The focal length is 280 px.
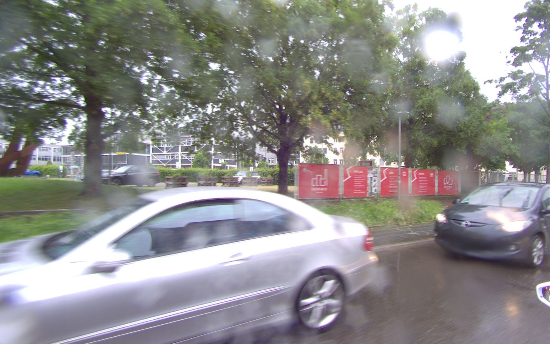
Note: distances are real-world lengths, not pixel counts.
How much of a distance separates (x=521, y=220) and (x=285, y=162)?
35.6ft

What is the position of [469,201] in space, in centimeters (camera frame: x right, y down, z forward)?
(362, 49, 531)

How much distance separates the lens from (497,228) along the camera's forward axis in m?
5.05

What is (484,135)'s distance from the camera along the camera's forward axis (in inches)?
687

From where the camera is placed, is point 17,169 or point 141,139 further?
point 17,169

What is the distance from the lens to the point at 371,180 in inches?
563

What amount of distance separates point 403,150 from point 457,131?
3.02 m

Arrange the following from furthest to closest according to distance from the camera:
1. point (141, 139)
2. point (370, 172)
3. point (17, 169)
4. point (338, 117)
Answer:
1. point (17, 169)
2. point (141, 139)
3. point (370, 172)
4. point (338, 117)

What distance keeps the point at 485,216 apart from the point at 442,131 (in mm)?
16939

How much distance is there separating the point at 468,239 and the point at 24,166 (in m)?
27.2

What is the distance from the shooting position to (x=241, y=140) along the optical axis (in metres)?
17.9

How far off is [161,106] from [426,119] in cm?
1868

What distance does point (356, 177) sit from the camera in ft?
45.0

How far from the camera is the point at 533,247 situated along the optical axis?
4964mm

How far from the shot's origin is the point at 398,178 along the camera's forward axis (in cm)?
1529

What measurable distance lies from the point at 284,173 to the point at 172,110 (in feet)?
22.0

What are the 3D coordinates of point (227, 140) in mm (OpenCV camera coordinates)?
(-3368, -2210, 19269)

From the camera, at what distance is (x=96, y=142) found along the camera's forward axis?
34.9 feet

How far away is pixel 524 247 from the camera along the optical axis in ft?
15.8

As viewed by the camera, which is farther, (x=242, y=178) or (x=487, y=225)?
(x=242, y=178)

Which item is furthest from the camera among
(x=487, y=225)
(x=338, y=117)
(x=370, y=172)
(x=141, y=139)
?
(x=141, y=139)

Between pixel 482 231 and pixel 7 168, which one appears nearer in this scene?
pixel 482 231

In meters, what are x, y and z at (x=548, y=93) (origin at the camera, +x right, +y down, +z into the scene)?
(14.04, -4.00, 14.59)
